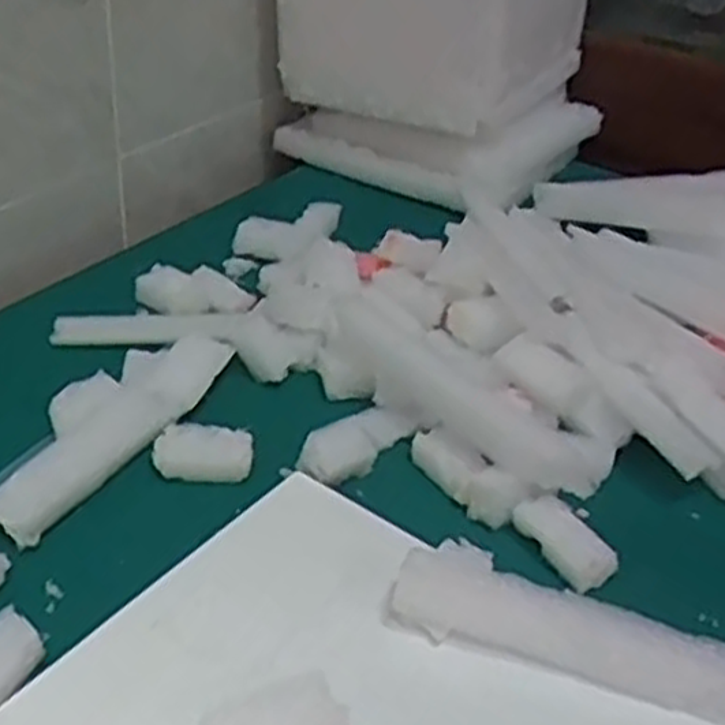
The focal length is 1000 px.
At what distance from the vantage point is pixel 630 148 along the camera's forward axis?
0.926m

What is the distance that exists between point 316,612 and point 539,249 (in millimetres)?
328

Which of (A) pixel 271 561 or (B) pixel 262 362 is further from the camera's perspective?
(B) pixel 262 362

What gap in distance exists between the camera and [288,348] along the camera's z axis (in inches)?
25.41

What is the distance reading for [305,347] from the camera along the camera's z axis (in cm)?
64.3

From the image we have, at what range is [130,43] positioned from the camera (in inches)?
28.89

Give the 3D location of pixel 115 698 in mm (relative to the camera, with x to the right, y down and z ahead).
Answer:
(-108, 146, 440)

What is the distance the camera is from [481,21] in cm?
74.2

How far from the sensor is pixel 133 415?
576 millimetres

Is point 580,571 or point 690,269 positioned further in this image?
point 690,269

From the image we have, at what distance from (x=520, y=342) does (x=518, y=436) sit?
80 millimetres

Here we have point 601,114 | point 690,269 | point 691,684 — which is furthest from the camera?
point 601,114

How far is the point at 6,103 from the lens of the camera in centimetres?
67.2

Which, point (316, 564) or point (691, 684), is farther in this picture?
point (316, 564)

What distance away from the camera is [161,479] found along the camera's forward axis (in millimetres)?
561

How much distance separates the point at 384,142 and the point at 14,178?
30.7cm

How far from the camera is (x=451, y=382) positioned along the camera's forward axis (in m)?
0.574

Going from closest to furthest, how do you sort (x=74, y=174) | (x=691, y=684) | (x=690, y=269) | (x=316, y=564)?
(x=691, y=684) < (x=316, y=564) < (x=690, y=269) < (x=74, y=174)

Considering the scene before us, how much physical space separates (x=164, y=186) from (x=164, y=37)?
0.418 feet

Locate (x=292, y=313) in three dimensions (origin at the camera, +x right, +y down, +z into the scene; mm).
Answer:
(-46, -33, 658)

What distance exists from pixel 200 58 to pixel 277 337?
28.7 centimetres

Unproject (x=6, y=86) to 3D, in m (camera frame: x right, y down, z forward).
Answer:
(-0.244, -0.189, 0.666)

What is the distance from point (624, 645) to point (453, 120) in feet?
1.515
